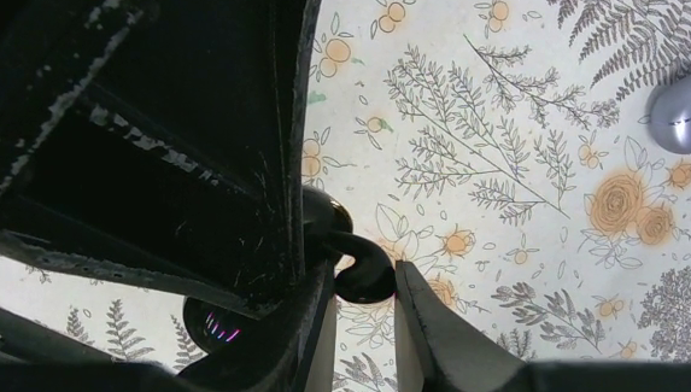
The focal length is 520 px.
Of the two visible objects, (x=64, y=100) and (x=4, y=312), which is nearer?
(x=64, y=100)

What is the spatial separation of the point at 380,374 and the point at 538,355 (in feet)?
0.383

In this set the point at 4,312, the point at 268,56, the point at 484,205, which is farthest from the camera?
the point at 484,205

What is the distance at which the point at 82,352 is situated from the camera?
0.887 feet

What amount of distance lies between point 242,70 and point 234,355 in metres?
0.050

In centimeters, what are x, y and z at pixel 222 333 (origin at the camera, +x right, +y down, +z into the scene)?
(-3.2, 3.6, 13.6)

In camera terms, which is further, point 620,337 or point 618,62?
point 620,337

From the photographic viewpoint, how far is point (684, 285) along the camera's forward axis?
0.376 meters

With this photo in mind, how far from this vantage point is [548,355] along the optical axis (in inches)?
14.02

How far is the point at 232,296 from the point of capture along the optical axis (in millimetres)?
117

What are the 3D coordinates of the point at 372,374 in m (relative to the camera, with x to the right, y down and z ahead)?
(0.017, 0.111, 0.320)

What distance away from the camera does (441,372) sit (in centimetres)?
7.1

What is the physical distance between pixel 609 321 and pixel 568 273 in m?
0.060

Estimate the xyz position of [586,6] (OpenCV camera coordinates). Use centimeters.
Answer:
(14.0, -11.0, 29.8)

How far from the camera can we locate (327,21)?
262 mm

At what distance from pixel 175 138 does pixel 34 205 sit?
0.078ft

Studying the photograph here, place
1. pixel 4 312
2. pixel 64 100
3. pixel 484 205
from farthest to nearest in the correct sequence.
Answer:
pixel 484 205, pixel 4 312, pixel 64 100

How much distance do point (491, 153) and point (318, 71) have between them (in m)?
0.113

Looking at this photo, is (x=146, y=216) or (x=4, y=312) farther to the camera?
(x=4, y=312)

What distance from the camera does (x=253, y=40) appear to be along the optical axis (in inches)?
3.73

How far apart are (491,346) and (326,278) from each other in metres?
0.053

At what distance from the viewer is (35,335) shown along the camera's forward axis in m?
0.263

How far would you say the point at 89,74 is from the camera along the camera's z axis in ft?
0.224
